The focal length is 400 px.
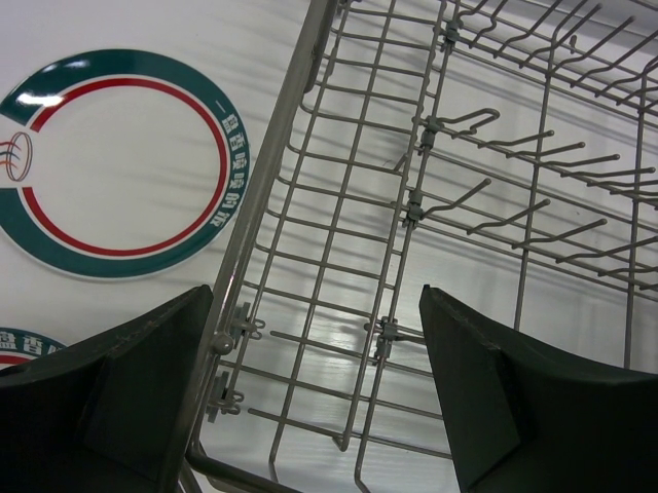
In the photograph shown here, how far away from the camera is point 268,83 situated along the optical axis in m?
0.376

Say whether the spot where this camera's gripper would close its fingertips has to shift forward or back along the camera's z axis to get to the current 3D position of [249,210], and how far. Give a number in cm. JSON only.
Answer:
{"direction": "back", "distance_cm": 4.3}

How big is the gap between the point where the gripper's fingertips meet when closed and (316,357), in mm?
191

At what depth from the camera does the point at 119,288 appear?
0.310 meters

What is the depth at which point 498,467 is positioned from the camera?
0.280ft

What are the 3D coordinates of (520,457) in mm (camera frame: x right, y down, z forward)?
(35, 40, 75)

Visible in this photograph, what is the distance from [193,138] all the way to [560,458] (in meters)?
0.349

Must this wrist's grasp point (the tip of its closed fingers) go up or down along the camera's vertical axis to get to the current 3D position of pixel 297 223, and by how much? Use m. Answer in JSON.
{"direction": "up", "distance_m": 0.039}

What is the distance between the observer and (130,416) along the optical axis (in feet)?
0.298

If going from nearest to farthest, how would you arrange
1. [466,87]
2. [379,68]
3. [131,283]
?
[131,283]
[379,68]
[466,87]

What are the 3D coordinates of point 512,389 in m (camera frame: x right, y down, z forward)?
(0.035, 0.028, 0.078)

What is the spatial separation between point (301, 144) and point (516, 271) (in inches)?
9.23

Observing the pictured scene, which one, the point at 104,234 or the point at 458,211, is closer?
the point at 104,234

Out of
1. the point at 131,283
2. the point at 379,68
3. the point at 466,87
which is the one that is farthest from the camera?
the point at 466,87

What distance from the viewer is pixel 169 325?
11.2 cm

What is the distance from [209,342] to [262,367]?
0.764 feet

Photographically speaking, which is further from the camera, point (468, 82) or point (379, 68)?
point (468, 82)

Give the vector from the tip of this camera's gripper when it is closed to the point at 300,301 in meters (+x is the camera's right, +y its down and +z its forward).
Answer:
(-0.020, 0.027, 0.185)

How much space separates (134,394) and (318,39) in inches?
5.38

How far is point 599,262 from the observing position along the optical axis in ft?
1.312

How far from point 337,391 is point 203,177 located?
21.0 cm

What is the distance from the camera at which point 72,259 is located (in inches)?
12.03

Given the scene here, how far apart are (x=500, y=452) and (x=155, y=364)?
0.085 m

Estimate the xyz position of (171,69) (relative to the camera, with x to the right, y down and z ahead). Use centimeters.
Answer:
(-14.4, -15.8, 35.6)

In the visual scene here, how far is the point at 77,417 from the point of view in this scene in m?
0.072

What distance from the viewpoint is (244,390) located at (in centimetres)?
31.0

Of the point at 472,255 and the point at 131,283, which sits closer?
the point at 131,283
